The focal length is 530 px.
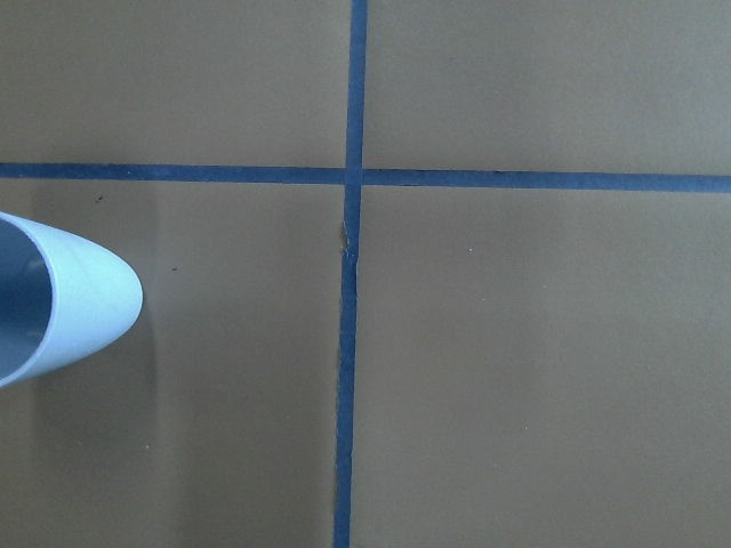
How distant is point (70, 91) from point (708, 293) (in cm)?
41.3

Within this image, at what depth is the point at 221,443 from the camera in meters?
0.327

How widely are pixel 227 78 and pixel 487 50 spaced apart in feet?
0.527

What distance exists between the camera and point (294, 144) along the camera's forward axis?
1.072 ft

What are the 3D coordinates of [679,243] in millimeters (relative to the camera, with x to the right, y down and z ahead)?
(188, -17, 317)

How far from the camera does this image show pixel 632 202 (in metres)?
0.318

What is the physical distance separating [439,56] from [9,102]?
27.3 centimetres

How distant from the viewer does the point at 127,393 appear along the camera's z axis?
33.0 cm

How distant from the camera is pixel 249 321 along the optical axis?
0.327 m

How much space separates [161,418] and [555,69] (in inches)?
12.76

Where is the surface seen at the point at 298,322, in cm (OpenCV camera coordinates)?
(-4.2, 3.1, 32.6)

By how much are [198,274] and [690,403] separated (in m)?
0.309

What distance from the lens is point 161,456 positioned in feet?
1.078

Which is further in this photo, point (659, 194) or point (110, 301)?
point (659, 194)

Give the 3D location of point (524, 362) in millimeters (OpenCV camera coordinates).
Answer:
(96, 55, 320)

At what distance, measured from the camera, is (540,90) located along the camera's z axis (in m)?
0.321

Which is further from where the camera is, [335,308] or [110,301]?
[335,308]

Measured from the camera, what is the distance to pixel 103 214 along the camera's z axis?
1.088ft

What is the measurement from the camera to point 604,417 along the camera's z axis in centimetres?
31.8

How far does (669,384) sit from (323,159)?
250 mm
